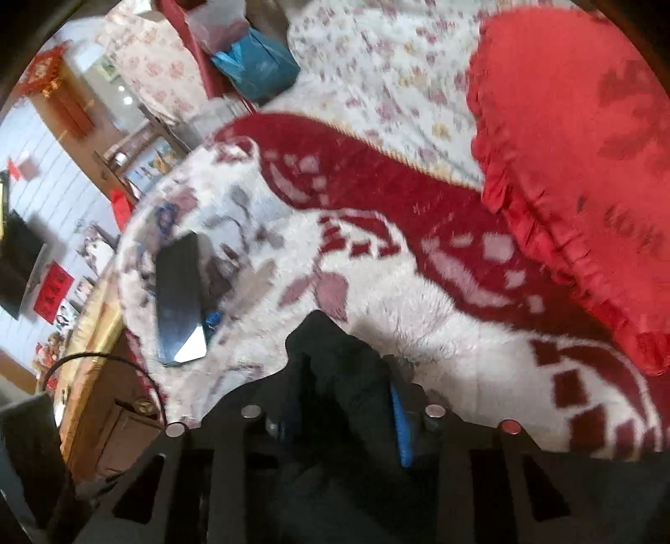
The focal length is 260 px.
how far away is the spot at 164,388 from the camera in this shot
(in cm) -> 24.8 centimeters.
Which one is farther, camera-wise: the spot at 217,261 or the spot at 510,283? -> The spot at 217,261.
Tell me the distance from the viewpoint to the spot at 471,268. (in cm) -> 16.2 centimeters.
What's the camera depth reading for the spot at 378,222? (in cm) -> 25.0 centimeters.
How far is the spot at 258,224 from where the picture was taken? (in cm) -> 30.7 centimeters.
